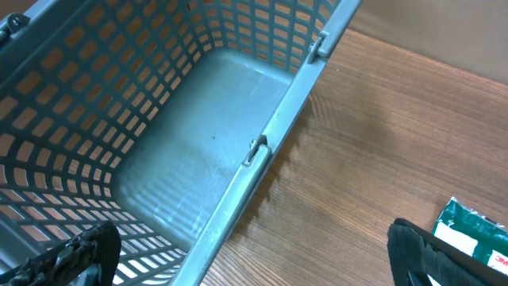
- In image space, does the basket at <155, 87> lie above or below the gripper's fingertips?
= above
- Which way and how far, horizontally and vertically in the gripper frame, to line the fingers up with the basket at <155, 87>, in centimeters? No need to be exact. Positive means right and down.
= [-17, 4]
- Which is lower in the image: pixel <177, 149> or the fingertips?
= the fingertips
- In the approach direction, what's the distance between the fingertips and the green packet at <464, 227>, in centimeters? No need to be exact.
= 23
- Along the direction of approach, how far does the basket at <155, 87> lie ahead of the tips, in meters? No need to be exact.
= 0.37
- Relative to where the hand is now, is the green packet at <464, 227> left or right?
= right
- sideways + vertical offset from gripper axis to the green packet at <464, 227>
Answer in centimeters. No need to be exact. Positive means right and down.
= [32, 22]
